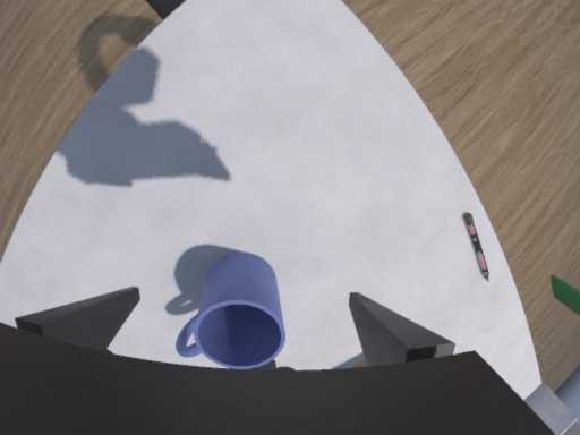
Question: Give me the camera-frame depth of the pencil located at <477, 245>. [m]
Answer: It's roughly 0.279 meters from the lens.

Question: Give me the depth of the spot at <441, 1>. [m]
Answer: It's roughly 0.987 meters from the lens.

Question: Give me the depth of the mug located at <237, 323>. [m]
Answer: It's roughly 0.254 meters from the lens.

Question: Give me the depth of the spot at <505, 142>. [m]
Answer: It's roughly 1.229 meters from the lens.

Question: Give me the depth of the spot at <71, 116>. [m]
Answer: It's roughly 0.966 meters from the lens.

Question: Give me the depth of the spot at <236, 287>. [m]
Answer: It's roughly 0.200 meters from the lens.

